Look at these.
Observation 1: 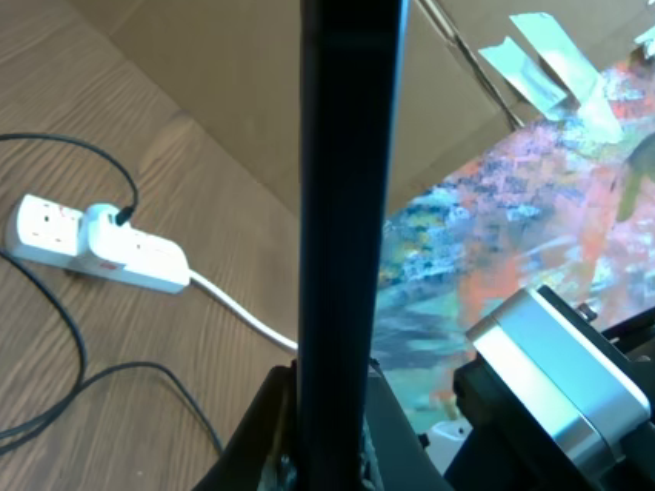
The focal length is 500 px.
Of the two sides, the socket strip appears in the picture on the left.
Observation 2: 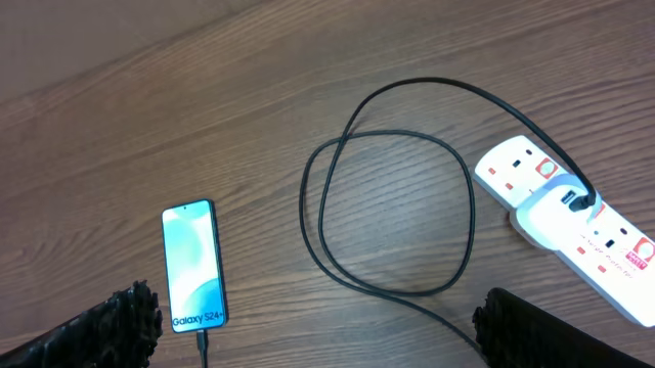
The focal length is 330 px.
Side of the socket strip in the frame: right.
